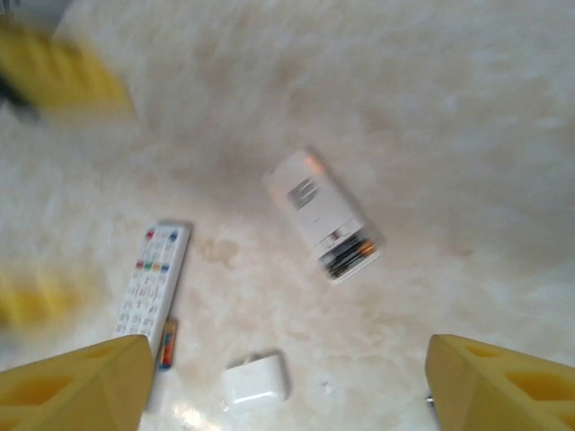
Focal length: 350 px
> If you push the button-side-up remote sideways from its left side, as seen from the camera, does it move toward the gripper or away from the gripper?
toward the gripper
> If the button-side-up remote were pushed to the left in the image, would it end up nearer the photo's centre?
no
